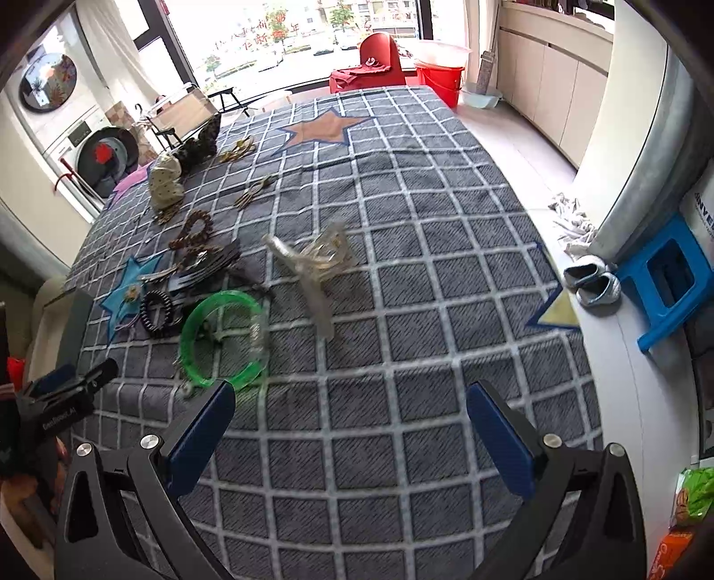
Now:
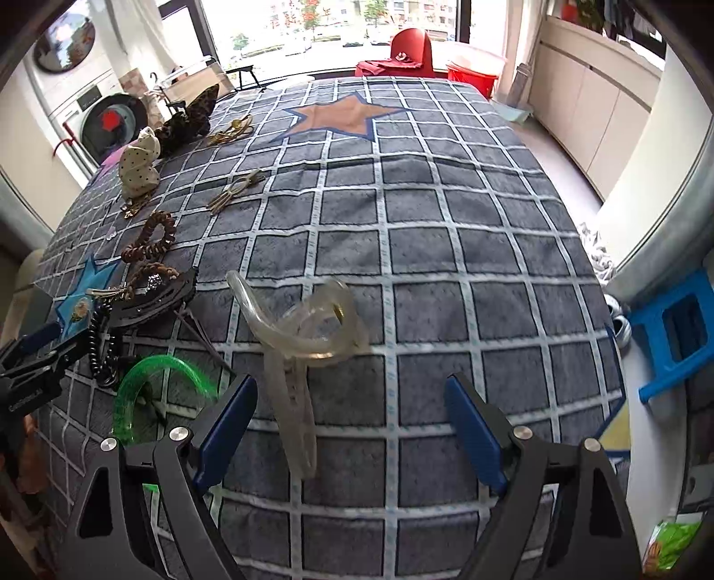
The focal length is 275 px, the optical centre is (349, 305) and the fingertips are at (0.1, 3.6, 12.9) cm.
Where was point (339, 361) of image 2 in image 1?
[340, 272]
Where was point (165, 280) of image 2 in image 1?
[212, 254]
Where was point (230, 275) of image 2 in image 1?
[264, 238]
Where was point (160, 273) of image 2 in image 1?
[207, 250]
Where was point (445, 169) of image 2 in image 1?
[402, 157]
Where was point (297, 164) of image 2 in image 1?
[297, 168]
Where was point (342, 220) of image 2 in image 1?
[333, 199]
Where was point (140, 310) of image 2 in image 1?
[195, 275]
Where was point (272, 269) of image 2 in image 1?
[291, 234]
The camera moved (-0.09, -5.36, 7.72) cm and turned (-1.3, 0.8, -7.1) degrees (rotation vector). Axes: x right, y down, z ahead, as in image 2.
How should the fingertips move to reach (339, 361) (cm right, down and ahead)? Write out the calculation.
Same point in image 1: (340, 272)
Lens distortion: small
Without the rotation = (340, 272) rotated by (1.3, -0.8, 7.1) degrees = (341, 265)
Parallax in y = 265 − 361 = -96 px
Pixels from centre = 265 − 305 = -40 px
Depth = (focal length × move down − pixels from centre × move ahead) / parallax = (275 × (-5.36) − (-40) × 7.72) / (-96) = (-1474 − (-308.8)) / (-96) = -1165.2 / (-96) = 12.1 cm
Right of the camera = (x − centre x) × depth / focal length = (339 − 349) × 12.1 / 275 = -0.4 cm
Down from the camera = (y − centre y) × depth / focal length = (361 − 305) × 12.1 / 275 = 2.5 cm
Offset = (right, down, depth) − fingertips = (-0.4, 2.5, 12.1) − (0.1, 3.6, 12.9) = (-0.5, -1.1, -0.8) cm
If I closed now, would that point be between the fingertips? maybe
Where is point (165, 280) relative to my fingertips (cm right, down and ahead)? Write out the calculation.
Same point in image 1: (212, 254)
Lens distortion: too large to triangulate
Estimated depth ≈ 15.4 cm
Right of the camera ≈ -12.3 cm
Down from the camera ≈ -1.6 cm
Offset = (right, down, depth) − fingertips = (-12.3, -1.6, 15.4) − (0.1, 3.6, 12.9) = (-12.4, -5.2, 2.5) cm
If I closed now, would that point be between the fingertips? no
